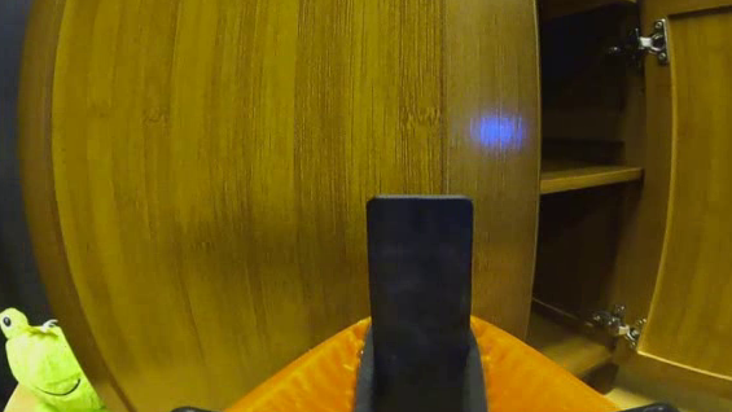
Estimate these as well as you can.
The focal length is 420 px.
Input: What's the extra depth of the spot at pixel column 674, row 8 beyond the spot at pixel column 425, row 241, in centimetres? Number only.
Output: 21.4
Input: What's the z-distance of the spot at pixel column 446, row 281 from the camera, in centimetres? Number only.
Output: 11.1
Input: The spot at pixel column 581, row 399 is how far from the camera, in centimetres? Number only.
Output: 8.2
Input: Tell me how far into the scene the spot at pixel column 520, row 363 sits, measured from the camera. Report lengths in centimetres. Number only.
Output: 10.5
